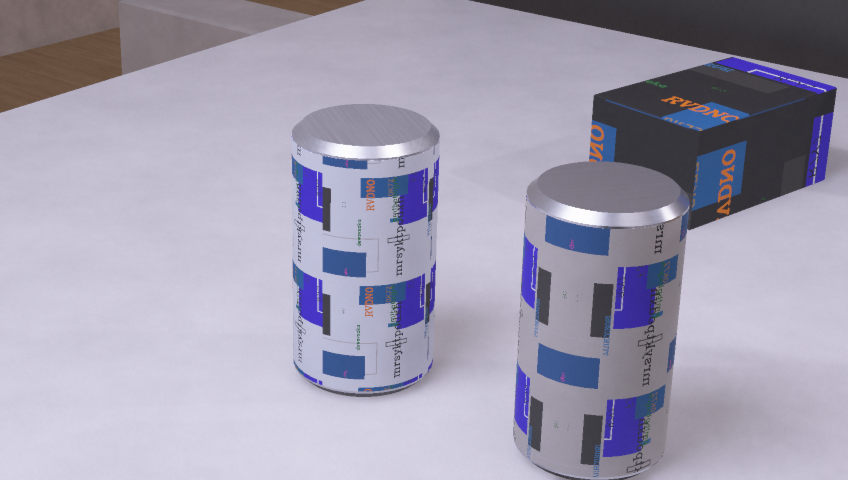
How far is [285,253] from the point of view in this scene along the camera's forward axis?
0.870 meters

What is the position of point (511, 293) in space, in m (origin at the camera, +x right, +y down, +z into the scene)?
(0.046, 0.028, 0.830)

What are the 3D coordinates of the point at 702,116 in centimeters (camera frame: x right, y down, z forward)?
(16.1, -7.2, 91.2)

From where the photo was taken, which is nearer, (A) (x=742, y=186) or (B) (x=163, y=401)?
(B) (x=163, y=401)

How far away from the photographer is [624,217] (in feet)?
2.005

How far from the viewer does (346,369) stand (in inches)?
28.06

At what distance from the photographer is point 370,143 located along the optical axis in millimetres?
678

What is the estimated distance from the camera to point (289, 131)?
1.056 meters

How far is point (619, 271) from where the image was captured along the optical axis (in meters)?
0.617

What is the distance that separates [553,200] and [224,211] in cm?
34.5

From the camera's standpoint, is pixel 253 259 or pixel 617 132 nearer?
pixel 253 259

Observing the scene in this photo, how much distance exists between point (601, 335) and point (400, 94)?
21.07 inches

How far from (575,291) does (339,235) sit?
118 millimetres

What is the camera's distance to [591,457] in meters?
0.650

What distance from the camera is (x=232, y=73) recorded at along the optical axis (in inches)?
46.15

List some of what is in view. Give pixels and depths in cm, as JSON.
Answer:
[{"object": "can", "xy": [598, 318], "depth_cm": 62.6}]

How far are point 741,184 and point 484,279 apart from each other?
0.188 meters
